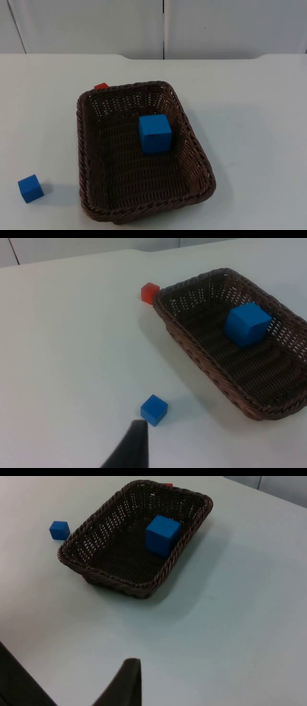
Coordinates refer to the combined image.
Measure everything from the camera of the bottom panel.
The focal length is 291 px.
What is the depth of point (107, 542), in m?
0.578
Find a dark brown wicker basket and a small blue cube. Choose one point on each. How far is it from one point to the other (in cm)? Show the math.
Dark brown wicker basket: pixel (116, 582), depth ~ 45.0 cm
Small blue cube: pixel (59, 529), depth ~ 59.8 cm
Difference across the image ~ 17.7 cm
Depth difference = 59.8 - 45.0 = 14.8 cm
Distance = sqrt(difference across the image**2 + depth difference**2) = sqrt(17.7**2 + 14.8**2) = 23.1 cm
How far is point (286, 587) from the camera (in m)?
0.517
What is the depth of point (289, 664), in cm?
41.8
